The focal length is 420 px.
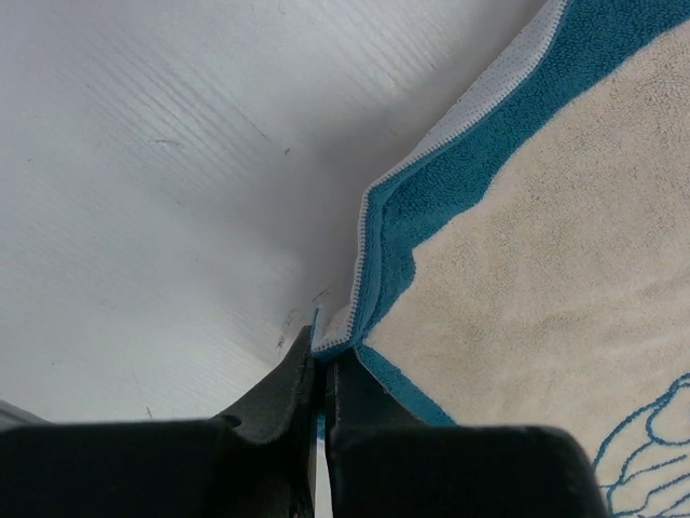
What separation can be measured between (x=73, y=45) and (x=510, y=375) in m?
0.234

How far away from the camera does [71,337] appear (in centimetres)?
18.9

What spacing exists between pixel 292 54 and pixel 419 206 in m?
0.073

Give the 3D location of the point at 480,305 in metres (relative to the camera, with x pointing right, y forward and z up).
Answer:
(0.060, 0.197, -0.020)

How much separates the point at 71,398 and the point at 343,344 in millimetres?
165

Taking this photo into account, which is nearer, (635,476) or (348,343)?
(348,343)

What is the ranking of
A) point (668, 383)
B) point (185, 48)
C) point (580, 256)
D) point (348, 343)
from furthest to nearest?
point (668, 383), point (580, 256), point (185, 48), point (348, 343)

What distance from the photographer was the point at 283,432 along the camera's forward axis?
0.065m

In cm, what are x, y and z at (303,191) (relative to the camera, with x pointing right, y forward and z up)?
(-2.0, 17.0, 2.9)

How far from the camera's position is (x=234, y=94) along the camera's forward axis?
0.499 feet

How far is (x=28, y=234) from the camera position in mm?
167

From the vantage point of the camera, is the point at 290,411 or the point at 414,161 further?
the point at 414,161

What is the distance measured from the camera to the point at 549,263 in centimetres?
19.0

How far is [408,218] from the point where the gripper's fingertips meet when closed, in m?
0.055

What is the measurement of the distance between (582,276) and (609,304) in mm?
24

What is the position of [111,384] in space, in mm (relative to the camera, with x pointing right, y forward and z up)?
(-117, 203, -60)

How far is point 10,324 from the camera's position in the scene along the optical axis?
183 millimetres

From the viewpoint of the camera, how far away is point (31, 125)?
0.150m

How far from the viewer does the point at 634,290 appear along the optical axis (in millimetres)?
200

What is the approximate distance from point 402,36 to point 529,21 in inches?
1.85

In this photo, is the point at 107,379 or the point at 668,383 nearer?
the point at 107,379

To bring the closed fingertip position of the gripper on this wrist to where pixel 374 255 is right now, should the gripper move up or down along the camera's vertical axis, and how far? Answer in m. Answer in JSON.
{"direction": "up", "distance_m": 0.027}

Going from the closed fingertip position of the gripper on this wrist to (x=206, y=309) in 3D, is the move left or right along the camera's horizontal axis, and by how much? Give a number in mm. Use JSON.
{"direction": "left", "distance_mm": 58}

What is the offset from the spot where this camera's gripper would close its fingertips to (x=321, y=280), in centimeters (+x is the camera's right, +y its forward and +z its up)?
(-0.5, 4.1, 1.7)

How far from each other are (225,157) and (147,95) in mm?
34

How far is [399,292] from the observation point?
0.187 meters

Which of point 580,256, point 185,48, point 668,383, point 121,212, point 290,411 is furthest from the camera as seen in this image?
point 668,383
